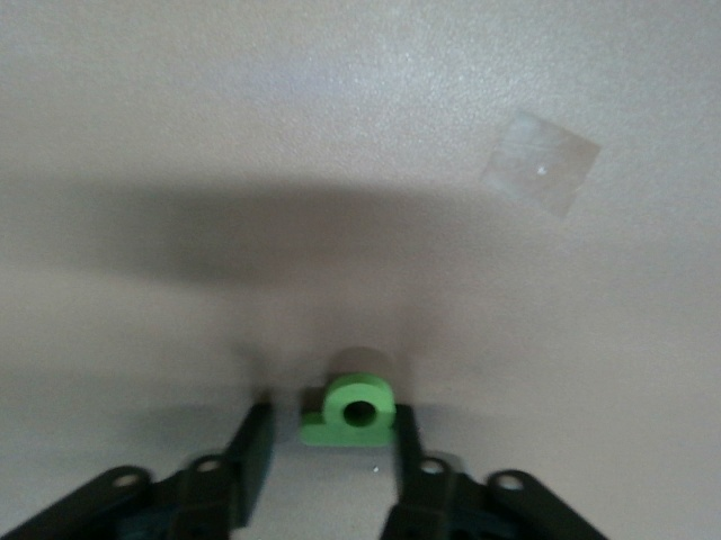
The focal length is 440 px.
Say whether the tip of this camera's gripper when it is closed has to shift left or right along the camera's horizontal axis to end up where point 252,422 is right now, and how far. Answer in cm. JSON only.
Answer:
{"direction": "left", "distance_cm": 2.5}

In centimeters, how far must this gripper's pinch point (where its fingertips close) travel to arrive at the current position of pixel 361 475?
1.9

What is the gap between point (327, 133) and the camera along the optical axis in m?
0.131

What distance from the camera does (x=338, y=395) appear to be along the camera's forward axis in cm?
14.1

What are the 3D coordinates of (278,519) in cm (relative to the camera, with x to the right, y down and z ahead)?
(-3.3, 9.6, 16.7)

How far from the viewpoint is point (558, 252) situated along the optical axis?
0.141m

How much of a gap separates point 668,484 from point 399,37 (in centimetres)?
18.5

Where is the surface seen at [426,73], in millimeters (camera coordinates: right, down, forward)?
(18, -58, 127)

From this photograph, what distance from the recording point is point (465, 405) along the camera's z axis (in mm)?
155

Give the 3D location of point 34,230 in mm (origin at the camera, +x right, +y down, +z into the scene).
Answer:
(-106, -13, 139)

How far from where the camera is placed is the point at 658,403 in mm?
154

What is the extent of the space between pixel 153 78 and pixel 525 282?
5.17 inches

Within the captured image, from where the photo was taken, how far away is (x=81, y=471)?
162mm

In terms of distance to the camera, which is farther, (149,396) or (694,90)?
(149,396)

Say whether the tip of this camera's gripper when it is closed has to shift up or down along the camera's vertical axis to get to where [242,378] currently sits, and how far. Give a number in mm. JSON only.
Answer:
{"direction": "up", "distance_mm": 22}

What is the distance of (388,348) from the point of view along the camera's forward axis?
0.149m

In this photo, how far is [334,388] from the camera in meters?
0.144

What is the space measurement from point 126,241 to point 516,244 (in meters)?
0.126

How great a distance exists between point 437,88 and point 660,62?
65mm

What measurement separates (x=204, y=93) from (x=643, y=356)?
0.168 m

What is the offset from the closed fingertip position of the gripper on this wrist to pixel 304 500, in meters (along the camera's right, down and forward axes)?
(-0.012, 0.027, 0.001)

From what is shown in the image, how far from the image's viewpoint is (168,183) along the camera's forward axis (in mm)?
136

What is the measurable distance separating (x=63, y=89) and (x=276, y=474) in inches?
5.75

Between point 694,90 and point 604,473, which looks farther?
point 604,473
